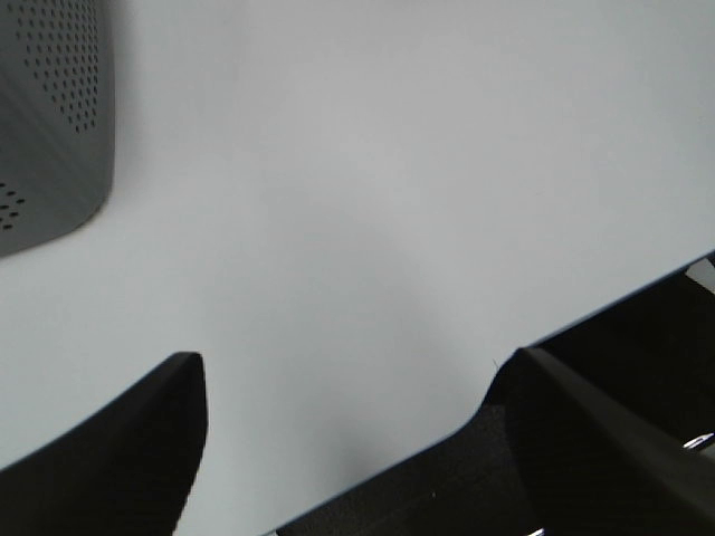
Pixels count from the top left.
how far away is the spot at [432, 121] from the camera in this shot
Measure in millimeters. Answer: 431
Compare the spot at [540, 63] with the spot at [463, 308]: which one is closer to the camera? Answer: spot at [463, 308]
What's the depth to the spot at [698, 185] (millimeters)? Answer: 399
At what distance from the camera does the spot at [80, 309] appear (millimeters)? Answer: 378
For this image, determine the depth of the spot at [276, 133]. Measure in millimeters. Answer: 431
